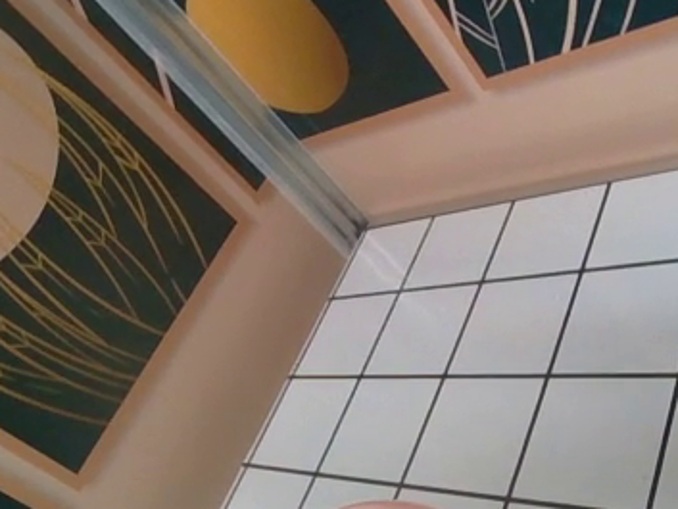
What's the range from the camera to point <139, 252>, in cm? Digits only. 75.8
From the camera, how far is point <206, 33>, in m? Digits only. 0.793
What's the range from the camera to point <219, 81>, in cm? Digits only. 82.0
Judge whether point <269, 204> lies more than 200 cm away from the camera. No.
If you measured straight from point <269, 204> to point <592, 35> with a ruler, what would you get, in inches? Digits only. 16.1
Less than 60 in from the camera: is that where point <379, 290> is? Yes.
